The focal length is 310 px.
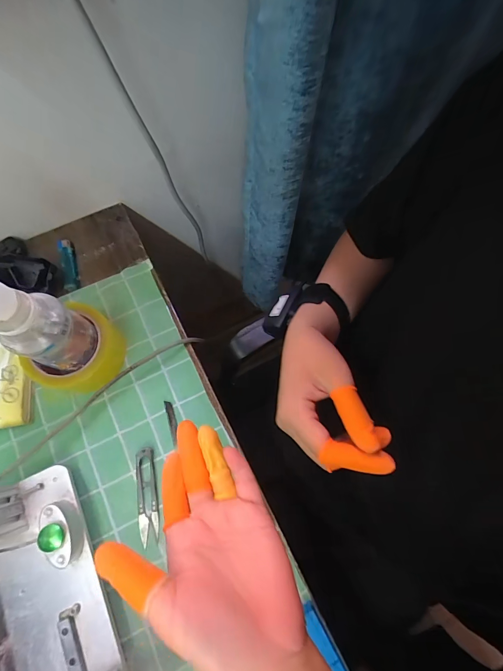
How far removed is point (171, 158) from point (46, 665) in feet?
1.96

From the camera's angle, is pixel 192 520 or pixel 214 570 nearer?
pixel 214 570

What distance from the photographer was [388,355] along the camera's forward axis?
0.39 meters

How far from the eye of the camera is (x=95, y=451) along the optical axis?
369 mm

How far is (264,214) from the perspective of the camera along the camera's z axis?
0.47m

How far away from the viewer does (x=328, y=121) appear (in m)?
0.44

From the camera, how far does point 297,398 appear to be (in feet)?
0.89

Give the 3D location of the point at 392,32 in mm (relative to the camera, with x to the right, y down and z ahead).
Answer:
(147, -318, 329)

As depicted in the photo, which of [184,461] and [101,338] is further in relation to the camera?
[101,338]

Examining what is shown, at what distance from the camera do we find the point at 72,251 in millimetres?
446

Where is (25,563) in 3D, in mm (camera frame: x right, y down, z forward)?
(-228, 230, 316)

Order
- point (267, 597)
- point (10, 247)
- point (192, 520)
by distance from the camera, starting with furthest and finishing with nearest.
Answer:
1. point (10, 247)
2. point (192, 520)
3. point (267, 597)

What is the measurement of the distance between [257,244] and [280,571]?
0.48 metres

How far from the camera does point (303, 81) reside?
281 millimetres

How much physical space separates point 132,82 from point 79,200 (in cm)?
17.2

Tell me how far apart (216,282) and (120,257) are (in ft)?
1.52

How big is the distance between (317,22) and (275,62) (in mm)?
47

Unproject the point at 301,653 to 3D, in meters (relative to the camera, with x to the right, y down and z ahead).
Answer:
(0.026, 0.166, 0.163)

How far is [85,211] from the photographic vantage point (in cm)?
47.0

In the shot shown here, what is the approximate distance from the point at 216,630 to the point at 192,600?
0.059 feet

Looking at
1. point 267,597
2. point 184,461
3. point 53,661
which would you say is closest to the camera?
point 267,597

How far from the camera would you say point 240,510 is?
0.21 m

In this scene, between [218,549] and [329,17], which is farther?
[329,17]
